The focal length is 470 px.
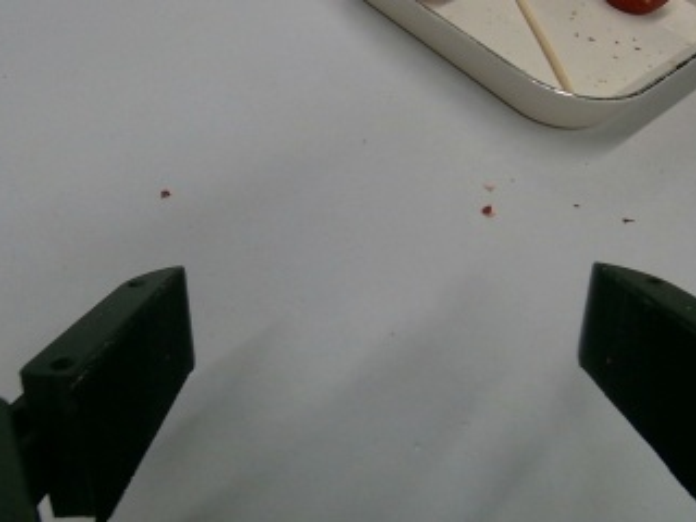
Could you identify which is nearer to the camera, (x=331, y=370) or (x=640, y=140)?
(x=331, y=370)

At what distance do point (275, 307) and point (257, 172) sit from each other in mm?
50

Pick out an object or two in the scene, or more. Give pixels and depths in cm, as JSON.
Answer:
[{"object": "skewer", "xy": [542, 40], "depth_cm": 20.3}, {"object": "tray", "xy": [573, 103], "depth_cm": 16.1}]

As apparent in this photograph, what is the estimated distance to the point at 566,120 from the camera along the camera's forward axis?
0.560ft

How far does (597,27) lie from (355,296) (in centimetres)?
17.9

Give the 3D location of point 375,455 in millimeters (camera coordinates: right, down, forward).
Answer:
(6, 45, 109)

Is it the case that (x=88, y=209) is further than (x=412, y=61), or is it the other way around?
(x=412, y=61)

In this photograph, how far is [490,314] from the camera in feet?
0.432

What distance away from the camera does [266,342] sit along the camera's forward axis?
0.399 ft

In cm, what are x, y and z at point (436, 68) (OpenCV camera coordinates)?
(3.5, -7.8, 19.1)

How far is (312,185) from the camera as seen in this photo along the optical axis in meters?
0.152

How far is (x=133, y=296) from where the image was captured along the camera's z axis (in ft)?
0.256

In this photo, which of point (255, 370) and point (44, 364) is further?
point (255, 370)

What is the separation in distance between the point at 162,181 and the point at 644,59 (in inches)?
7.96

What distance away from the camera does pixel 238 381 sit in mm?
115

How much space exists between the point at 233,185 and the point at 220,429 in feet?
0.246

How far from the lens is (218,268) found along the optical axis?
13.2cm

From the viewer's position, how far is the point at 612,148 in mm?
174
